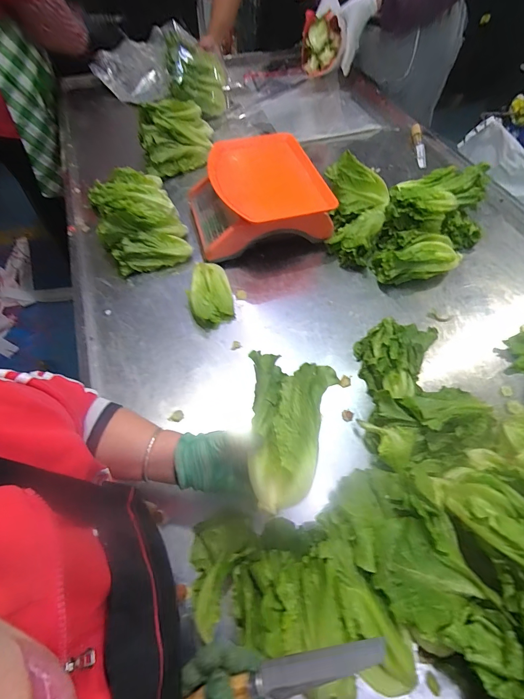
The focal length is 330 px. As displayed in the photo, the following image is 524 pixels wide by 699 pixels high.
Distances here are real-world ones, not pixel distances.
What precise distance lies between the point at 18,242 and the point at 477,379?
2.263m

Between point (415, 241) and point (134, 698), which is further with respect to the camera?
point (415, 241)

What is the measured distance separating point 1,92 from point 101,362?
0.990 metres

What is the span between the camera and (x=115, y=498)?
29.5 cm

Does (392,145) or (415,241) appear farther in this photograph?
(392,145)

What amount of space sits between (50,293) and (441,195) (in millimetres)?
1803

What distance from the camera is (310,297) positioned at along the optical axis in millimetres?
712

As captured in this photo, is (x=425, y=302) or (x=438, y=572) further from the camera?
(x=425, y=302)

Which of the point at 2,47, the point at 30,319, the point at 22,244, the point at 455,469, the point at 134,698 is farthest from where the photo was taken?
the point at 22,244

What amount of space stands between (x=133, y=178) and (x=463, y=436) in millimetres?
860

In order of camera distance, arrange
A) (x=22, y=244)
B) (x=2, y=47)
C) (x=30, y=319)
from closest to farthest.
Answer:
1. (x=2, y=47)
2. (x=30, y=319)
3. (x=22, y=244)

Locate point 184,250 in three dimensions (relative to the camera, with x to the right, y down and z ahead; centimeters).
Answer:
(-17.3, -22.2, 74.6)

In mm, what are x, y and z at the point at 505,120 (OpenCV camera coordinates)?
(1037, -973, 1419)

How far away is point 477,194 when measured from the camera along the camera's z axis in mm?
755

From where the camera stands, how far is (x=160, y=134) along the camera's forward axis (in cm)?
88.4

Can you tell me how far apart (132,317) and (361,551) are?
1.840ft

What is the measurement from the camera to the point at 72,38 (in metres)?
1.006

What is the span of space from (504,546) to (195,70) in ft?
4.449

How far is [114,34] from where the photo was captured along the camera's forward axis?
1284 mm

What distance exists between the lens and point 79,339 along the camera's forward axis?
2.029ft

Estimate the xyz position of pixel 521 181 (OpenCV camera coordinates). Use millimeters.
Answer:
(920, -593, 1180)

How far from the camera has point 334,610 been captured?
37.5cm

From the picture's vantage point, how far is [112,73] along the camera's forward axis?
3.829 ft
